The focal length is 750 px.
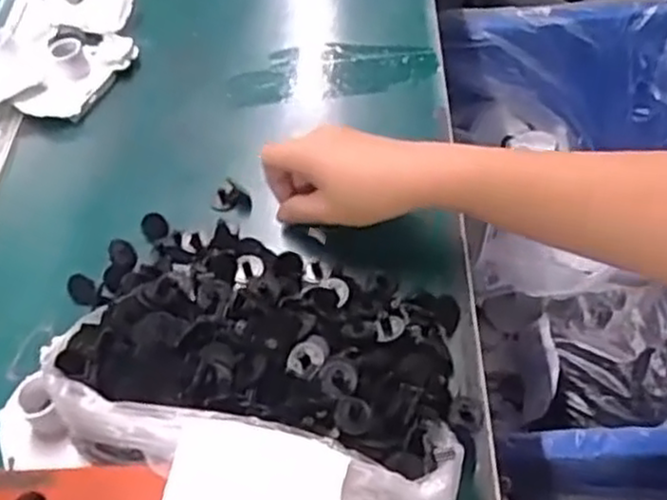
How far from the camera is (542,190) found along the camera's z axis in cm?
42.7

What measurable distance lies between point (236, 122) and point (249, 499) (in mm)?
341

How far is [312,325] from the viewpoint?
1.354 ft

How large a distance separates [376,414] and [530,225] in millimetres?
154

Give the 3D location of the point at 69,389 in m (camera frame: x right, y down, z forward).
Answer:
(-0.130, 0.069, 0.376)

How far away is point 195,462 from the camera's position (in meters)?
0.338

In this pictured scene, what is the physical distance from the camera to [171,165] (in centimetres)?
56.1

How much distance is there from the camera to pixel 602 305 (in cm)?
72.2

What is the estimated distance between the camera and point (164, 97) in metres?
0.616

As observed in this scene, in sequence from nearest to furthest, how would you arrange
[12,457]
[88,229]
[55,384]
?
1. [55,384]
2. [12,457]
3. [88,229]

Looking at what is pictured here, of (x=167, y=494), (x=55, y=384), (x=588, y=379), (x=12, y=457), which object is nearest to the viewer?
(x=167, y=494)

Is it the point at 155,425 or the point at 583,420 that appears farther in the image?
the point at 583,420

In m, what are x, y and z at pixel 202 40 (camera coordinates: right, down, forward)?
(-0.114, -0.183, 0.652)

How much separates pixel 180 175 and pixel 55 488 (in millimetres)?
263

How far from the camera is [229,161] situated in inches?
21.91

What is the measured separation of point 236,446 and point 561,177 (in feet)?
0.766

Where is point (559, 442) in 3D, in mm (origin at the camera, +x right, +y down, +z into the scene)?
(167, 142, 552)

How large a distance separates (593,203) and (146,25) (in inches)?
17.11

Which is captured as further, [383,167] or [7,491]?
[383,167]

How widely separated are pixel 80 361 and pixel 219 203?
0.167 metres

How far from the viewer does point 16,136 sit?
59.7 cm

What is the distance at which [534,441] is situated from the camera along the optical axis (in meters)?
0.556

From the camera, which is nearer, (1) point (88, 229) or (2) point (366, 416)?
(2) point (366, 416)
